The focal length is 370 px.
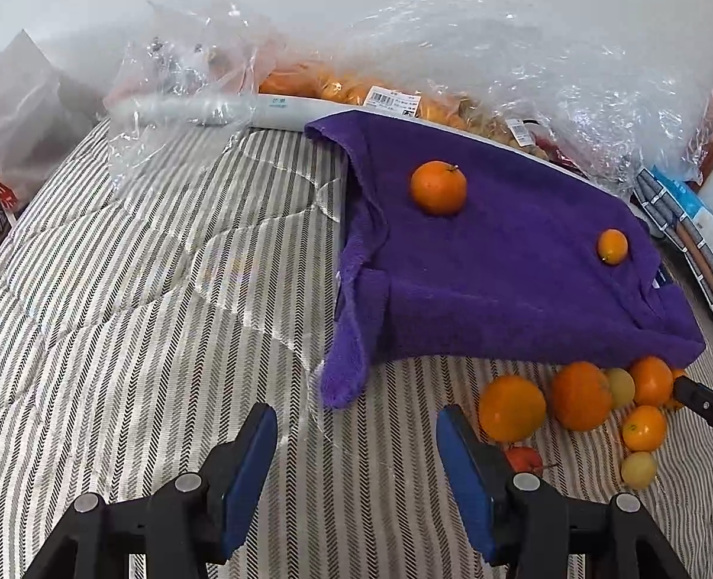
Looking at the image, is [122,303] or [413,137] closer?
[122,303]

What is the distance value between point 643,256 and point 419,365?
29.5 centimetres

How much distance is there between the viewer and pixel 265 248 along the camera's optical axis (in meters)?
0.218

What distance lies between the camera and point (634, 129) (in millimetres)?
311

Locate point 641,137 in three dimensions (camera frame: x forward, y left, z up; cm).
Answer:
(31.0, -34.2, 19.3)

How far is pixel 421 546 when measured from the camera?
12.4 centimetres

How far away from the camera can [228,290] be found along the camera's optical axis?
0.193 meters

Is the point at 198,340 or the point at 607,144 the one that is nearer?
the point at 198,340

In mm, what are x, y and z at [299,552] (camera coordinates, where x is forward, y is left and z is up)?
(115, 23, -103)

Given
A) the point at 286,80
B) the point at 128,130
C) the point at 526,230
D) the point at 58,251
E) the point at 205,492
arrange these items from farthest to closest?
the point at 286,80 > the point at 526,230 > the point at 128,130 > the point at 58,251 > the point at 205,492

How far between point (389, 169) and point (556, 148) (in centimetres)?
23.4

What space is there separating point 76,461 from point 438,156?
34.0 cm

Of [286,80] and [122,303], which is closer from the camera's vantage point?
[122,303]

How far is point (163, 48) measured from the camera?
24.1 cm

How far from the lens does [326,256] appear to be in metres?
0.224

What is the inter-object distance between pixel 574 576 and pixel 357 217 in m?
0.240

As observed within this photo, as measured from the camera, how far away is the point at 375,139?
0.293m

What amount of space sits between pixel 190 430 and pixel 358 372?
79 millimetres

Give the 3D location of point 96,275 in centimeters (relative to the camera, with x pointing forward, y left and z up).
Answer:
(18.0, 15.7, 1.2)

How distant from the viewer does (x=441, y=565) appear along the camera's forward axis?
0.118 meters

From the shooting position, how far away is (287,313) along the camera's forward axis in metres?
0.191

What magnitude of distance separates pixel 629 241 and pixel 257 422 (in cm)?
40.0

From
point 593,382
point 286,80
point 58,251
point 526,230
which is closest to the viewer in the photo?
point 593,382
